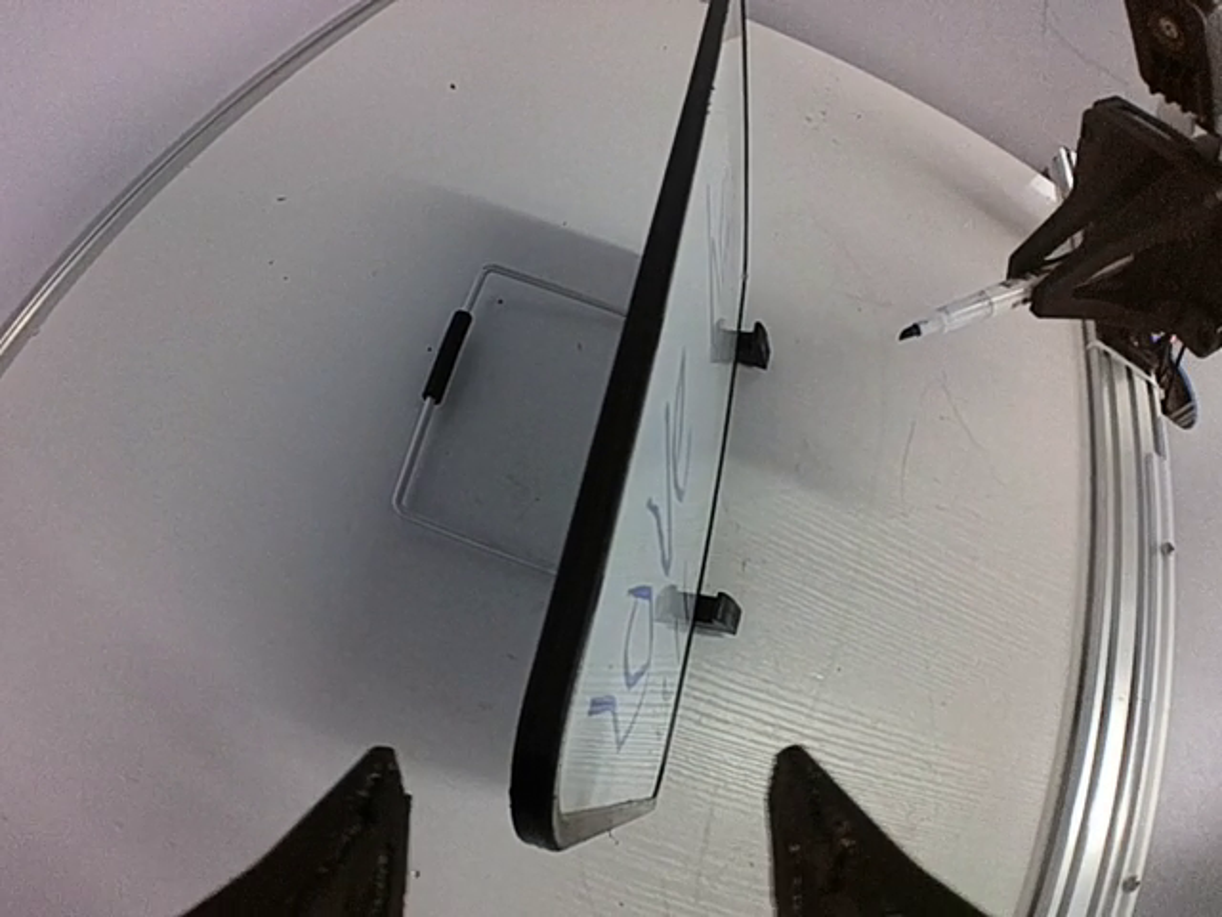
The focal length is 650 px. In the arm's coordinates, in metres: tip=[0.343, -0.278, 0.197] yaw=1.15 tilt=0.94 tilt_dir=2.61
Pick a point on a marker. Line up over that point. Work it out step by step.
Marker: pixel (1012, 295)
Where the gripper would land: (596, 776)
Error right in the image ≈ 0.140 m
Error up in the image ≈ 0.132 m
Image right, in the arm's axes = (cos(yaw), sin(yaw)) = (cos(1.15), sin(1.15)) = (0.408, 0.913)
Image up, in the arm's axes = (-sin(yaw), cos(yaw)) = (-0.913, 0.408)
Move = error right · image right + error up · image up = 0.140 · (0.408, 0.913) + 0.132 · (-0.913, 0.408) = (-0.063, 0.182) m
Target = tip + move = (0.343, -0.278) + (-0.063, 0.182) = (0.280, -0.096) m
Length of the move = √((-0.063)² + 0.182²) = 0.193 m
Lined up to begin with (within 0.02 m)? 0.193 ≥ 0.02, so no
